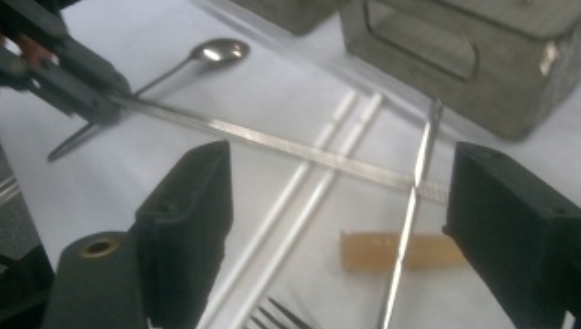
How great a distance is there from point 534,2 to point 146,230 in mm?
342

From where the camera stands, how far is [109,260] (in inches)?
2.51

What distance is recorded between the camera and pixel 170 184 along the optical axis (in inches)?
3.14

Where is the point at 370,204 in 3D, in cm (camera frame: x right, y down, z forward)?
(4.6, 2.3, 22.9)

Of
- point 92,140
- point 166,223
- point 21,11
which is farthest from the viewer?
point 92,140

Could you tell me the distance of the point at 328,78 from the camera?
0.299m

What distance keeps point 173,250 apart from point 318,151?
19.5 centimetres

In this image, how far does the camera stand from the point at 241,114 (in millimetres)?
295

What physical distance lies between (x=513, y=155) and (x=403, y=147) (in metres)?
0.063

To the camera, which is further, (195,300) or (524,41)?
(524,41)

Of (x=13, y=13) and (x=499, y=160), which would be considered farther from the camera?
(x=13, y=13)

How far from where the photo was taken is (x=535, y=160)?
0.727 feet

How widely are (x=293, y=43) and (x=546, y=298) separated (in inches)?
11.57

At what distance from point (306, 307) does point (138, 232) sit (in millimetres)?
150

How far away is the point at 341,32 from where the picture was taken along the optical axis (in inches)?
12.92

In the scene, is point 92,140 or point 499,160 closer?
point 499,160

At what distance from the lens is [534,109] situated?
208 millimetres

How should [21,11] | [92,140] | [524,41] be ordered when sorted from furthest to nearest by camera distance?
1. [92,140]
2. [21,11]
3. [524,41]

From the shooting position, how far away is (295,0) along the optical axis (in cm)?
31.0

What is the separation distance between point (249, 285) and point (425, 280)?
9.1 cm

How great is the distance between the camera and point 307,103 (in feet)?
0.940

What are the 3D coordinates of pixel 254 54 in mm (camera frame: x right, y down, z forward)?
(-30, -93, 335)

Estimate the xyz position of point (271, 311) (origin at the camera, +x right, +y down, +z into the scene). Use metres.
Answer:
(-0.010, 0.074, 0.207)
